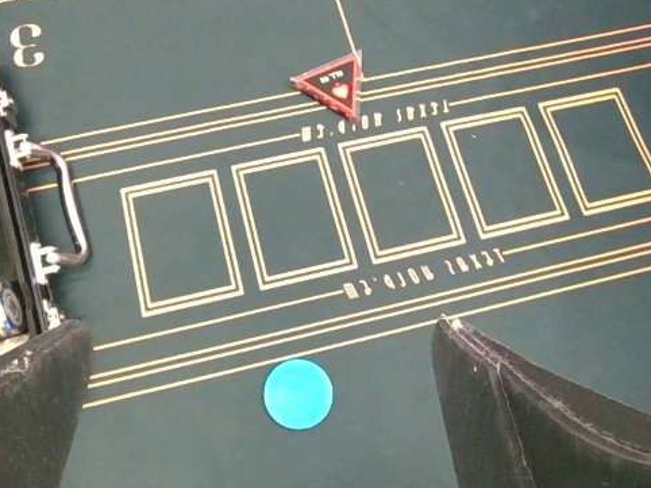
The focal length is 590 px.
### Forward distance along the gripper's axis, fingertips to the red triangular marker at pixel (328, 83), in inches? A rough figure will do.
14

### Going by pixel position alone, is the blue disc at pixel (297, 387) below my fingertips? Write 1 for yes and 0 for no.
1

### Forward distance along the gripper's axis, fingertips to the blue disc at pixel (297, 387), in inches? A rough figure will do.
5

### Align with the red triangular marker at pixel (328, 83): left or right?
right

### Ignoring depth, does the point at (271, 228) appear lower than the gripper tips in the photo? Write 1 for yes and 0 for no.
0

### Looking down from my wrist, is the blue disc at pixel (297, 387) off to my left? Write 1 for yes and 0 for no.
0

